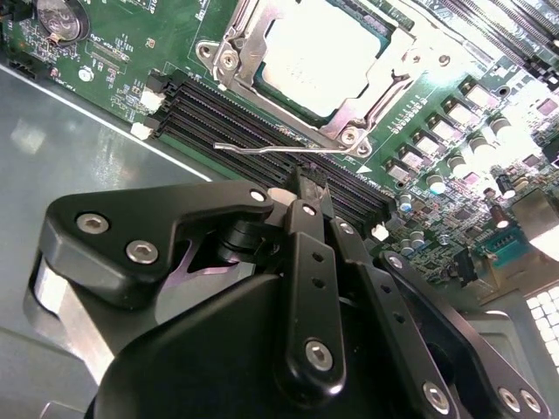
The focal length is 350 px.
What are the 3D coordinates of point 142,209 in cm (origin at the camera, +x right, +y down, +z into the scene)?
(-3.3, 0.0, 8.5)

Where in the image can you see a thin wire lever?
(263, 150)

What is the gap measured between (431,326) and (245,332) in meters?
0.061

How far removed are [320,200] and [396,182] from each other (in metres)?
0.072

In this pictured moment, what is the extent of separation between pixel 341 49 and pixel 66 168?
0.139 meters

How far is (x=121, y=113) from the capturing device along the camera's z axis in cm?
19.6

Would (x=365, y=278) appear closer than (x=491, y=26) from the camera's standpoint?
Yes

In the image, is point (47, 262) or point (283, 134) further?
point (283, 134)

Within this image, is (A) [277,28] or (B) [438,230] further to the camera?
(B) [438,230]

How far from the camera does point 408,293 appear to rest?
10.8 centimetres

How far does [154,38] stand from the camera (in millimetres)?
166

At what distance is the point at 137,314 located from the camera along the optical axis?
0.233 feet

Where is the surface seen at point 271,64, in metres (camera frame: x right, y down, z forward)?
(-0.003, -0.065, 0.157)

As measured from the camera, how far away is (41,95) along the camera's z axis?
0.602ft

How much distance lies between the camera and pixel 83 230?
0.233 feet

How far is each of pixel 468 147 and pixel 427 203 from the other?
1.62 inches

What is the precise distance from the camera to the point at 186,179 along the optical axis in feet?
0.656

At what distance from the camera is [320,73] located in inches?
6.14

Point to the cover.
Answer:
(246, 39)

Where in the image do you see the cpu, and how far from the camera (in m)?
(319, 52), 0.150 m
